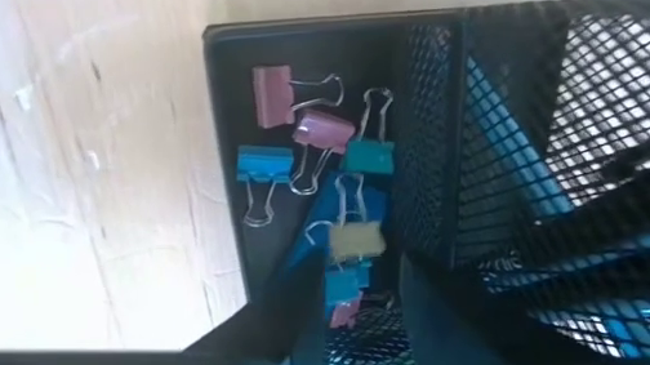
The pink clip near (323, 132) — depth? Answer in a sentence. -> It's about 0.114 meters away.
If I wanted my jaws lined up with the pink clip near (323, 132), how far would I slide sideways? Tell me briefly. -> Best guess: 0.011 meters left.
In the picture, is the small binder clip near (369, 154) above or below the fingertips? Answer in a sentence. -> In the picture, the small binder clip near (369, 154) is above the fingertips.
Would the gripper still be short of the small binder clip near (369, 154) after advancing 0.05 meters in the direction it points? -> Nope
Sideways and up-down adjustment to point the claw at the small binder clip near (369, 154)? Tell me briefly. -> 0.002 meters right and 0.029 meters up, then it's aligned.
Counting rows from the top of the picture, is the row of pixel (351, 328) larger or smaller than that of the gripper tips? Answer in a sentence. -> The row number is larger for pixel (351, 328).
